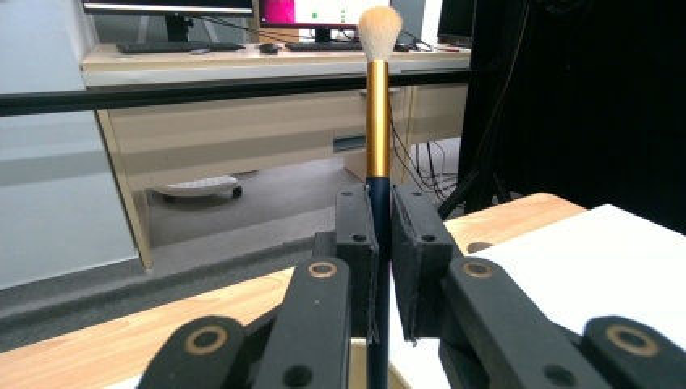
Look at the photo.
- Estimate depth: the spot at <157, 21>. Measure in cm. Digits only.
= 158.3
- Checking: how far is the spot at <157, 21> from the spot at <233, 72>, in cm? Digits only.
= 72.7
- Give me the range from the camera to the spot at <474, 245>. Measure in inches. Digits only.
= 18.9
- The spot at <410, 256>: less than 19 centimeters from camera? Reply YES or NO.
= YES.
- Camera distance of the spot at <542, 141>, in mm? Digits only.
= 1480
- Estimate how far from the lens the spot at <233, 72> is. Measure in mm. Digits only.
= 1178
